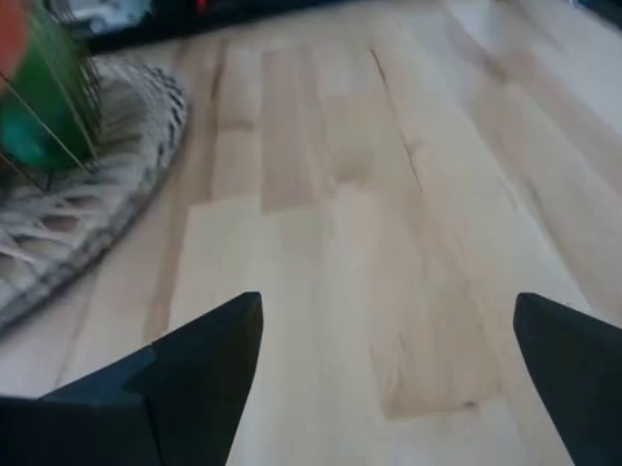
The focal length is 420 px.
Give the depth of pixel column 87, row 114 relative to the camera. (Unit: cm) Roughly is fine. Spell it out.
twenty-nine centimetres

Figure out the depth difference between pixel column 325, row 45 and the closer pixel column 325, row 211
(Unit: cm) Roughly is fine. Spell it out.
fourteen centimetres

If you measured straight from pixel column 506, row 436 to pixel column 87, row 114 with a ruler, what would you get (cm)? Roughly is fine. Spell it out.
thirty-one centimetres

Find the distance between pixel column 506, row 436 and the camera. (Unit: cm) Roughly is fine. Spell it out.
thirteen centimetres

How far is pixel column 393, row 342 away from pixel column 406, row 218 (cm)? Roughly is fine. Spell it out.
seven centimetres

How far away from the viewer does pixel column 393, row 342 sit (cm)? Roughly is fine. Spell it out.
sixteen centimetres

